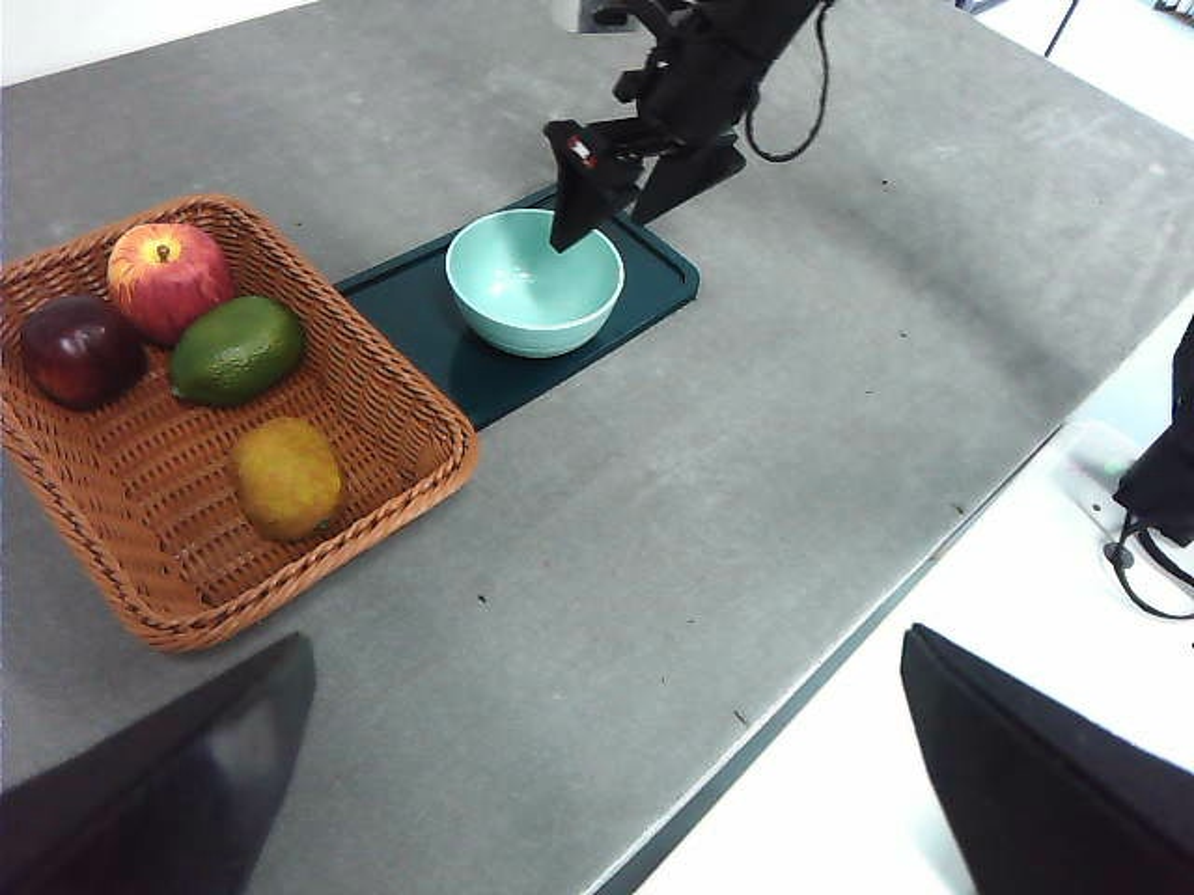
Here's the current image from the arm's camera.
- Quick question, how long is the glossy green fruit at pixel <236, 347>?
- That's around 3 inches.
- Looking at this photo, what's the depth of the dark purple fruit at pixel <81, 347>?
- The dark purple fruit at pixel <81, 347> sits about 19 inches away.
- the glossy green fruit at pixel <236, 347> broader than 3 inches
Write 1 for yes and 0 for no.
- 0
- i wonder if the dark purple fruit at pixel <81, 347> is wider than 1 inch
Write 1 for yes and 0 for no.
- 1
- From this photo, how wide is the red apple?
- Just about 3 inches.
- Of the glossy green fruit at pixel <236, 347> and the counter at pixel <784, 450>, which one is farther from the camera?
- The counter is more distant.
